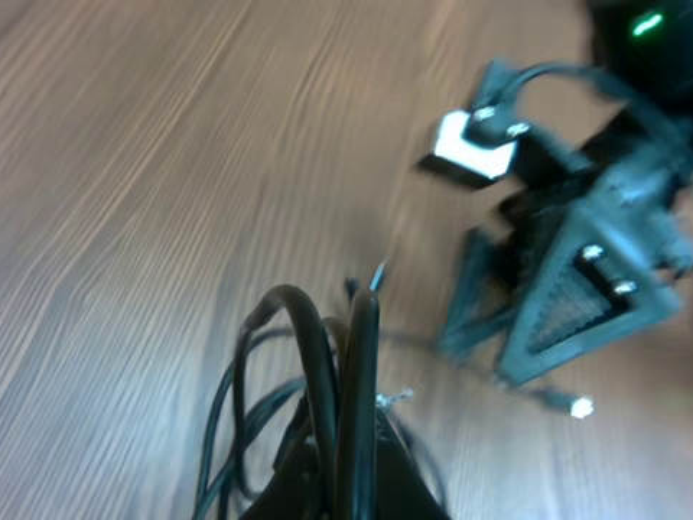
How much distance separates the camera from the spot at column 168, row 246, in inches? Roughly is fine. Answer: It's 14 in away.
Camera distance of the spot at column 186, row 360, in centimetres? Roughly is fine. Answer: I'd estimate 33 cm.
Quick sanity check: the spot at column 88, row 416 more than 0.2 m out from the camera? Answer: yes
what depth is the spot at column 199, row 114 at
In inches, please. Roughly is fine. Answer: 17 in.
